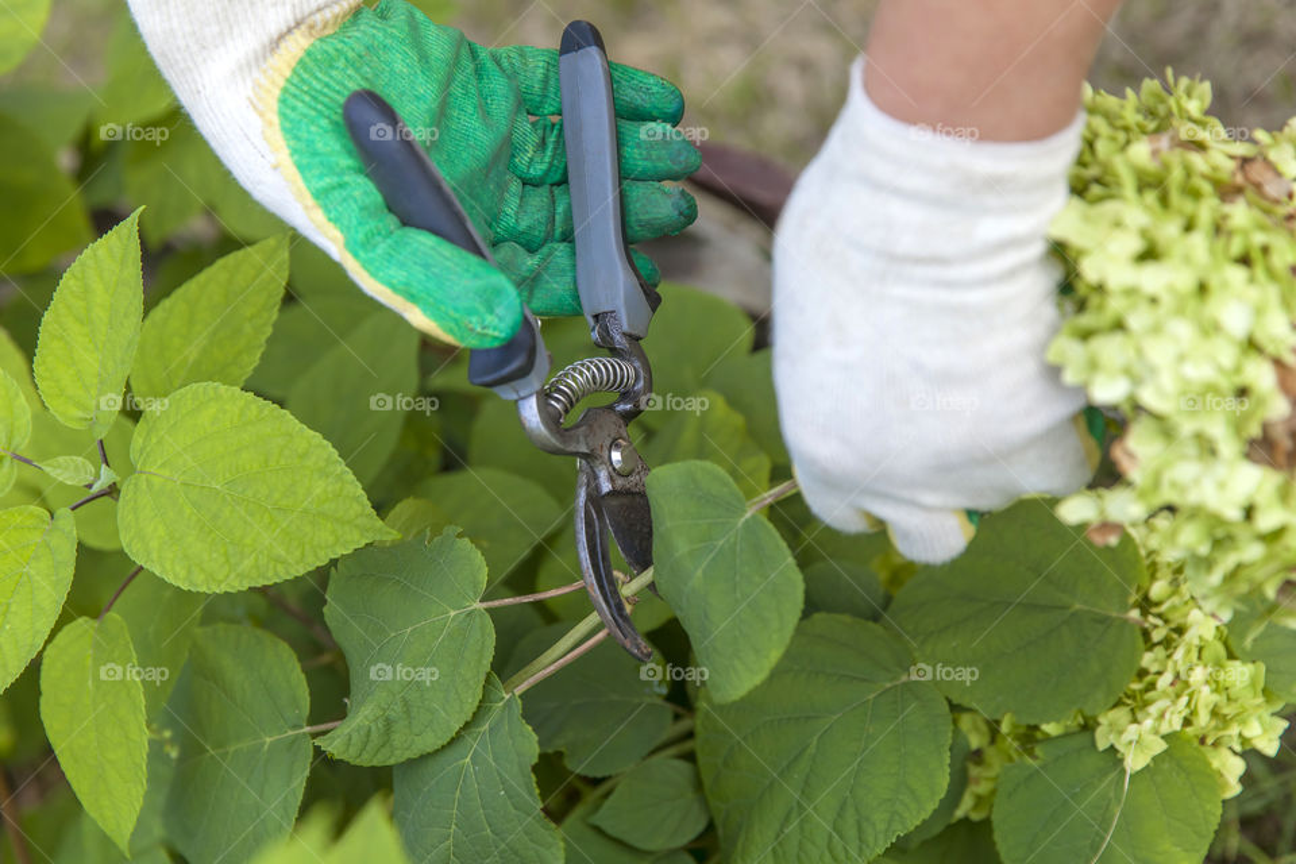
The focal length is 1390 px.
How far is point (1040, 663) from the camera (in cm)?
46.3
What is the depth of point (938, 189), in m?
0.38
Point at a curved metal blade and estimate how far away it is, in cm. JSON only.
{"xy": [602, 567], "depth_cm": 43.0}
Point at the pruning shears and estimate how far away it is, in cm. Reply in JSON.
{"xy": [602, 313], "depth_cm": 46.4}
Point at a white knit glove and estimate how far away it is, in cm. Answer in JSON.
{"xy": [924, 330], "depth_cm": 39.0}
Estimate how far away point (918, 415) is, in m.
0.39
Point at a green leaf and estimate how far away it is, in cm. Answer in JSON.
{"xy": [236, 494], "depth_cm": 42.3}
